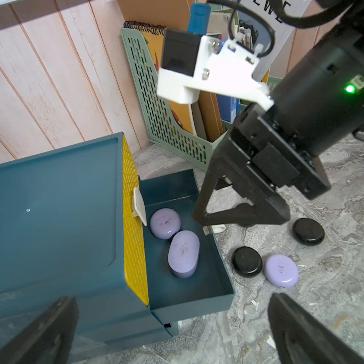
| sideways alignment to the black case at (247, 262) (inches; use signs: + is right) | 5 |
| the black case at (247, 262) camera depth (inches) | 13 |
